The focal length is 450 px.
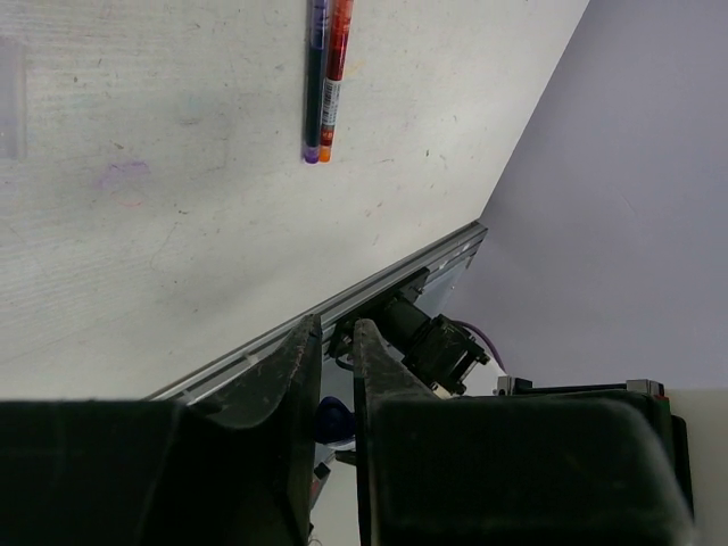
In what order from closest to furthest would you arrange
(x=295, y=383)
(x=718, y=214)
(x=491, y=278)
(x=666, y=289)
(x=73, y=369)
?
(x=295, y=383)
(x=73, y=369)
(x=718, y=214)
(x=666, y=289)
(x=491, y=278)

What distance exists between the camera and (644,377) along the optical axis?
2.337ft

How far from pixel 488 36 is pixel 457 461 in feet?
1.48

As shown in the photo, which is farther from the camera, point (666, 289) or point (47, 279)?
point (666, 289)

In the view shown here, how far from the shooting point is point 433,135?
1.425 feet

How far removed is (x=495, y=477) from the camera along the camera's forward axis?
3.1 centimetres

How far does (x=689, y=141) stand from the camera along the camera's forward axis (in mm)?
568

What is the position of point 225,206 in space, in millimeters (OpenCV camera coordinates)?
(-80, -44, 276)

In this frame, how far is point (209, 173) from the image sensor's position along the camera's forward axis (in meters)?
0.25

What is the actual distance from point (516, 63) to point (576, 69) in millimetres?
191

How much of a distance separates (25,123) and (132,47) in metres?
0.05

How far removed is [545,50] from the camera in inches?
20.60

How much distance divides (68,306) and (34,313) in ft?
0.05

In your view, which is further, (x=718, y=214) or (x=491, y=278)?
(x=491, y=278)

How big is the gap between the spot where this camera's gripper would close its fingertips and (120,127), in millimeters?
138

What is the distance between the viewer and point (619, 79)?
58.8cm

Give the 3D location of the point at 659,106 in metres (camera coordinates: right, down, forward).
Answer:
(0.394, -0.222, 0.573)

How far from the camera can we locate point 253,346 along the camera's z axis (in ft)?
1.33

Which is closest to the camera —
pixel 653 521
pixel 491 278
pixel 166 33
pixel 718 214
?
pixel 653 521

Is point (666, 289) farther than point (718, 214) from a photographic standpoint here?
Yes

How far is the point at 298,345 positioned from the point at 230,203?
0.606 ft

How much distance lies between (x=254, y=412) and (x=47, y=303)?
20.2 cm

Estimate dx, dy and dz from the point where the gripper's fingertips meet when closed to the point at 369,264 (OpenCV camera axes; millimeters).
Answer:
(21, -31, 352)

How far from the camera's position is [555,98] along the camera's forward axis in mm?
641

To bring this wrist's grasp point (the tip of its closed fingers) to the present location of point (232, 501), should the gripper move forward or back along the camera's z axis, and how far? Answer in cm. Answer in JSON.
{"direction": "back", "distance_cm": 9.4}

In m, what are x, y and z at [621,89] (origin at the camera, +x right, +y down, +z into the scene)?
(0.356, -0.251, 0.590)

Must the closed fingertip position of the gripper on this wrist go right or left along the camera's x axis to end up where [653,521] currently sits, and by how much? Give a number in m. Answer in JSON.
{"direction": "right", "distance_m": 0.025}
